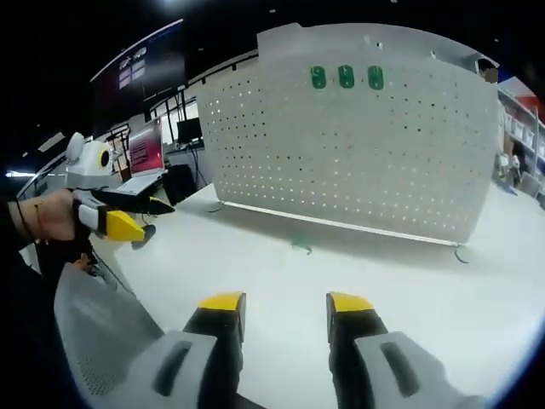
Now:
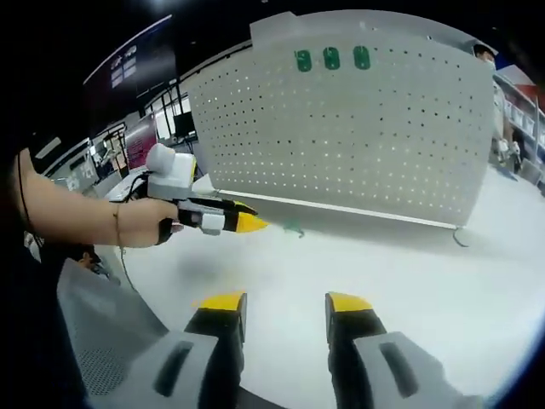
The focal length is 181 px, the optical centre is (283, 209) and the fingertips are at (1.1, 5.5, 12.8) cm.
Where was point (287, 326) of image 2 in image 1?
[287, 335]
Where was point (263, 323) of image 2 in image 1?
[262, 332]
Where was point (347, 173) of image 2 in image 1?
[353, 190]
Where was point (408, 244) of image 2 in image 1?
[409, 261]
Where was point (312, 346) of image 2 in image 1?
[313, 350]
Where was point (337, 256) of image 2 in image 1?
[340, 272]
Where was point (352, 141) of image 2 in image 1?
[359, 159]
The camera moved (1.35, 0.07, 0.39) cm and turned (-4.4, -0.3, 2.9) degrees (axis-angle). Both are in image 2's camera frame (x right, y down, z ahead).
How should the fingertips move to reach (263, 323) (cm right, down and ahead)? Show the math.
Match in image 1: (262, 332)
Lens distortion: too large to triangulate
Depth by eye ≈ 20.7 cm
Right of the camera ≈ -2.7 cm
Down from the camera ≈ 15.3 cm
Offset = (right, down, depth) - fingertips = (-2.7, 15.3, 20.7) - (1.1, 5.5, 12.8) = (-3.8, 9.8, 7.9) cm
Between the fingers? no
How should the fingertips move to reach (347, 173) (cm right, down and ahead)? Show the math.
Match in image 1: (353, 190)
Lens distortion: small
With the camera's turn undone = (353, 190) rotated by (4.4, 0.3, -2.9) degrees = (354, 172)
Parallax in x = 354 - 347 = 7 px, too small to triangulate
Depth by eye ≈ 33.5 cm
Right of the camera ≈ 12.7 cm
Down from the camera ≈ -7.1 cm
Offset = (right, down, depth) - fingertips = (12.7, -7.1, 33.5) - (1.1, 5.5, 12.8) = (11.6, -12.6, 20.7) cm
Between the fingers? no
